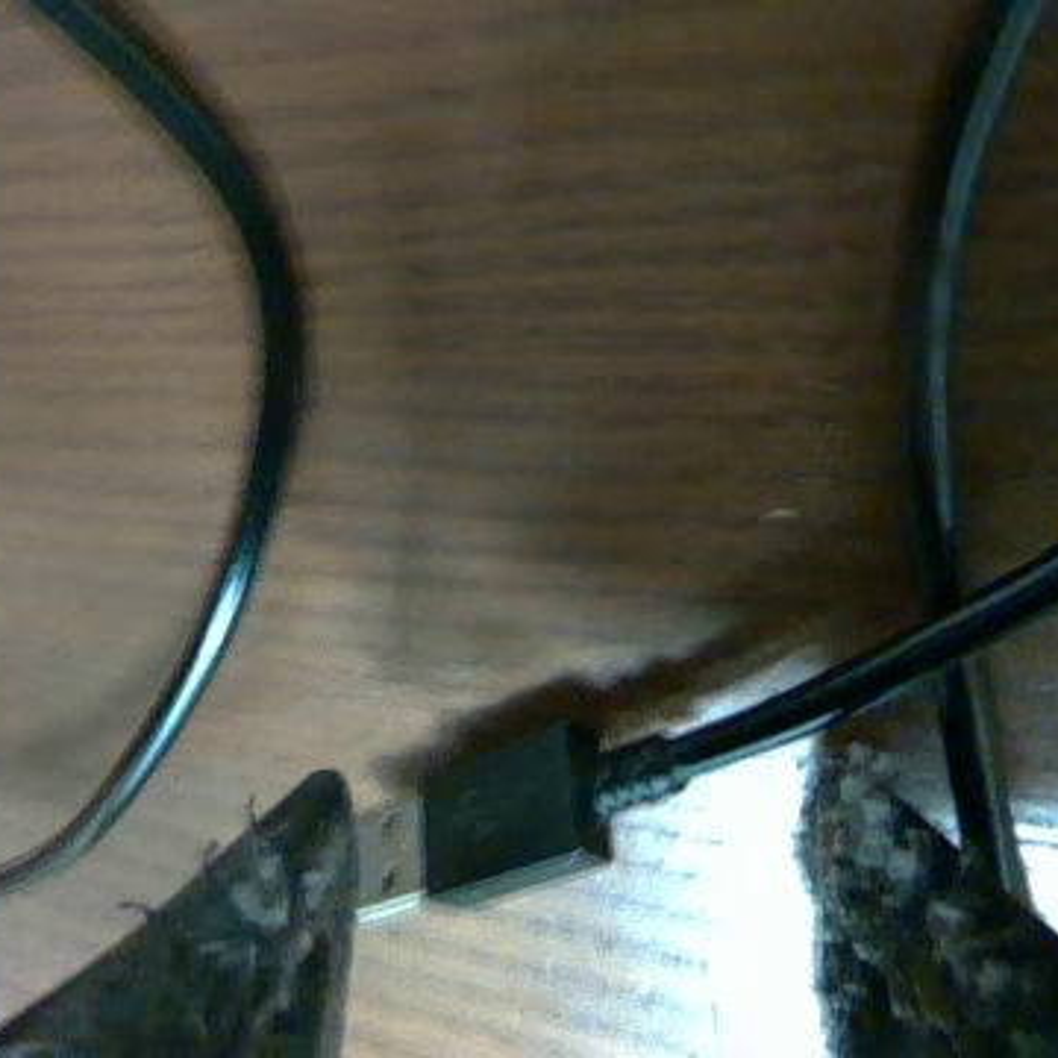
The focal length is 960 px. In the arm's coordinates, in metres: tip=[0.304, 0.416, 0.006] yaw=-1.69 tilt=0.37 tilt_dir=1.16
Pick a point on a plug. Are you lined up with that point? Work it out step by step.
Plug: at (495, 833)
Where the gripper would land: (565, 865)
Offset right in the image ≈ -0.009 m
Offset up in the image ≈ 0.000 m
Image right, in the arm's axes = (cos(yaw), sin(yaw)) = (cos(-1.69), sin(-1.69)) = (-0.119, -0.993)
Image up, in the arm's axes = (-sin(yaw), cos(yaw)) = (0.993, -0.119)
Move = offset right × image right + offset up × image up = -0.009 × (-0.119, -0.993) + 0.000 × (0.993, -0.119) = (0.001, 0.009) m
Goal = tip + move = (0.304, 0.416) + (0.001, 0.009) = (0.305, 0.425) m
Distance to move = √(0.001² + 0.009²) = 0.009 m
Lined up (within 0.02 m)? 0.009 < 0.02, so yes
